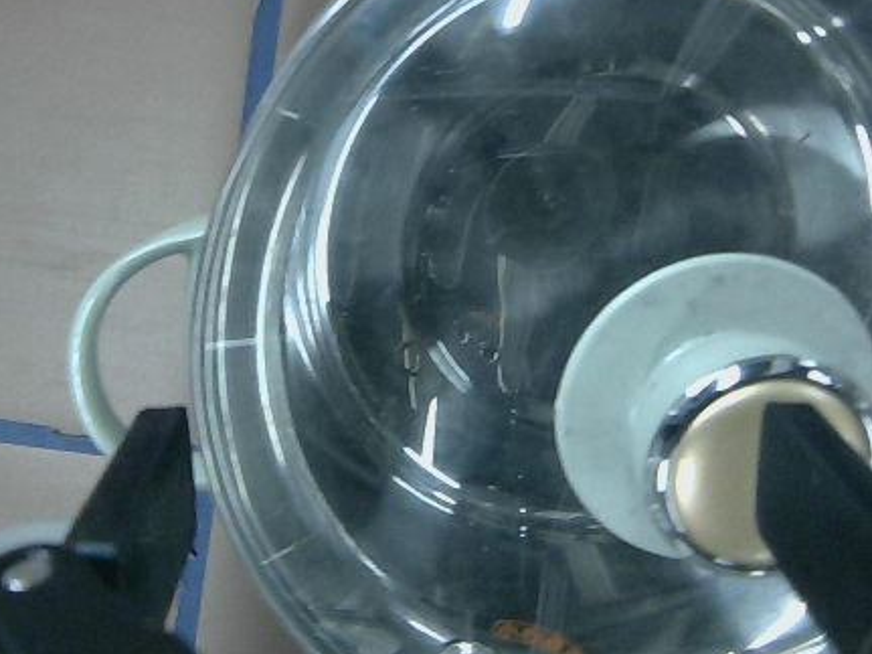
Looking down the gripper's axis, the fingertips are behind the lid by 16.1 centimeters.
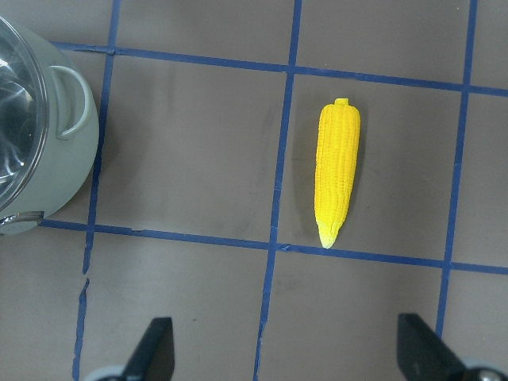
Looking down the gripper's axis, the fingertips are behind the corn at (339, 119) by 30.5 centimeters.
